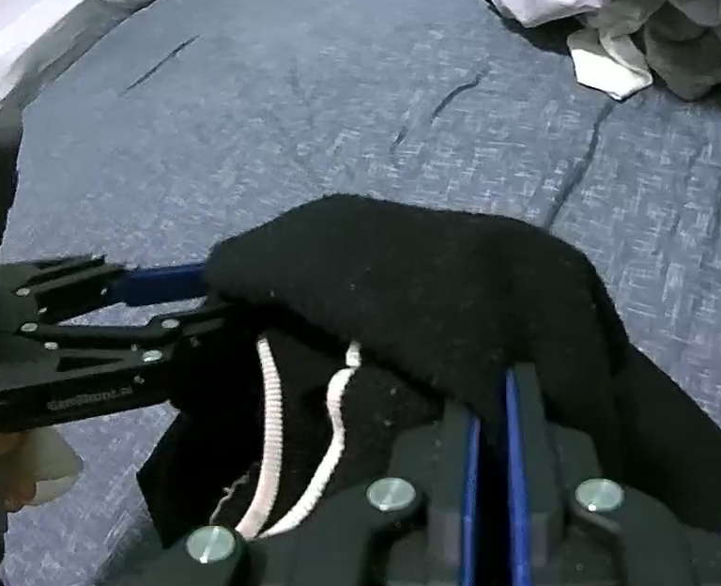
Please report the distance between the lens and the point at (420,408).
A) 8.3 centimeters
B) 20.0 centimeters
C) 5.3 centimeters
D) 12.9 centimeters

D) 12.9 centimeters

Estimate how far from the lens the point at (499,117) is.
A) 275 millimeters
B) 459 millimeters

B) 459 millimeters

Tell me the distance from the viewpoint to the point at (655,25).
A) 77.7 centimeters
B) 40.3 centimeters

B) 40.3 centimeters

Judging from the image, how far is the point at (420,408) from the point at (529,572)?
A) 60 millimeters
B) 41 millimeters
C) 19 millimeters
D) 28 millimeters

A) 60 millimeters

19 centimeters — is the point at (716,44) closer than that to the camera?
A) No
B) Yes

A) No

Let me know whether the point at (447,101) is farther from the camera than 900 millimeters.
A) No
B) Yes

A) No

